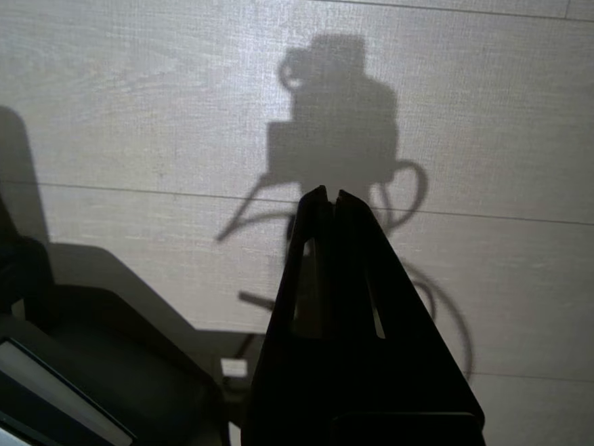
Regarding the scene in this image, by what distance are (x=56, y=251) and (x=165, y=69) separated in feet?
0.77

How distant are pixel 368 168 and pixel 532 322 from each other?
0.26m

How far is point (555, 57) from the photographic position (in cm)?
40.6

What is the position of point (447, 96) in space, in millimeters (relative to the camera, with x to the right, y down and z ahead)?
(145, -122, 420)

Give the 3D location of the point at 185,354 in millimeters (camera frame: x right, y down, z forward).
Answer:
(-133, 155, 520)

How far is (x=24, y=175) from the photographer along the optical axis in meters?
0.46

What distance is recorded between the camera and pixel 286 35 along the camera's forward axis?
15.99 inches

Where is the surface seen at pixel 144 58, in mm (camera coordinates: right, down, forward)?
(-146, -157, 416)

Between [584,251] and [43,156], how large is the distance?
1.898ft

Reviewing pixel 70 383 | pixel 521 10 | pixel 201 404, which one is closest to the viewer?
pixel 70 383

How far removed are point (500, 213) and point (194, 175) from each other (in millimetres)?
320

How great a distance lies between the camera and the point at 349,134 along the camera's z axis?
43.3 centimetres

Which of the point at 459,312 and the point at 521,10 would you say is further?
the point at 459,312

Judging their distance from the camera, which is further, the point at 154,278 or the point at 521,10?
the point at 154,278

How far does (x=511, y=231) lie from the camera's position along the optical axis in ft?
1.51

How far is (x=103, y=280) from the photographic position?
1.614 feet

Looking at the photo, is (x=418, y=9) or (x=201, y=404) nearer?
(x=418, y=9)

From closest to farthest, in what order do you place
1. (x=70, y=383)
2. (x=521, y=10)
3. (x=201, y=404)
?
1. (x=70, y=383)
2. (x=521, y=10)
3. (x=201, y=404)

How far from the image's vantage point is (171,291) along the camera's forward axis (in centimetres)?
49.3

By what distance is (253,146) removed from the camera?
0.44 meters

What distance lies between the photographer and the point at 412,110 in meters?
0.42

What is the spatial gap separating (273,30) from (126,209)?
23.5 cm

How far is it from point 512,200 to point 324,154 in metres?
0.20
